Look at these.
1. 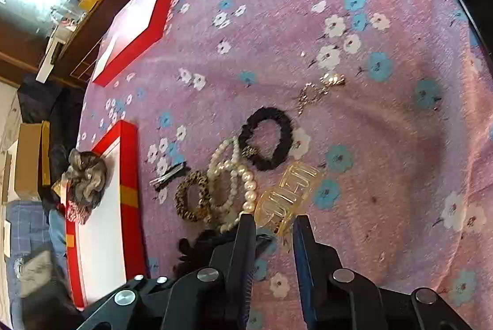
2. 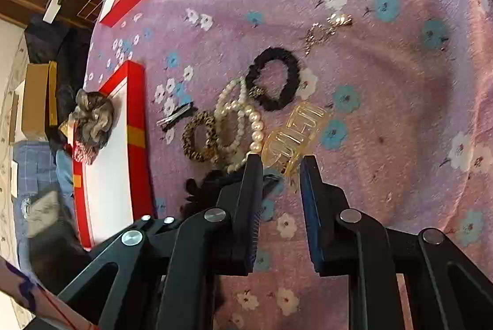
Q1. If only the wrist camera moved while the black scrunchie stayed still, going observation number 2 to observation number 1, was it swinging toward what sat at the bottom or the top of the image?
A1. the top

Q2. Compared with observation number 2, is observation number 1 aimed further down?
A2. no

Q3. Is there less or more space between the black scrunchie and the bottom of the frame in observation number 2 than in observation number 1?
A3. more

